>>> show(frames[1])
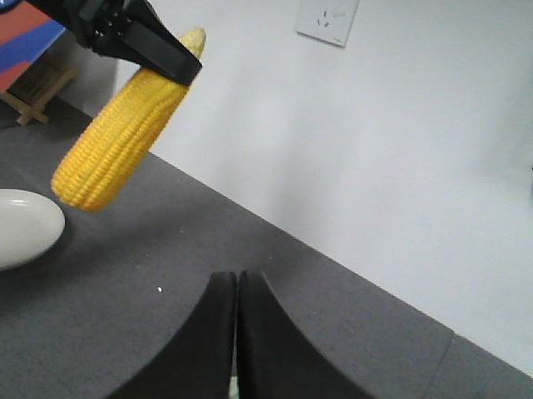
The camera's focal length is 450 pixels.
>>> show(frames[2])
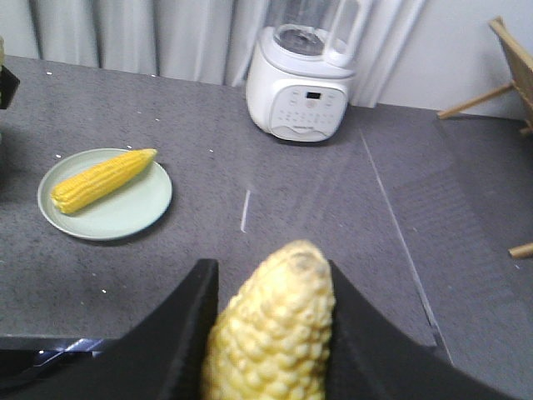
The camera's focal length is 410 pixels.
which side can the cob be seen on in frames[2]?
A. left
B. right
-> A
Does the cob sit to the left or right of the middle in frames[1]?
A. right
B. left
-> B
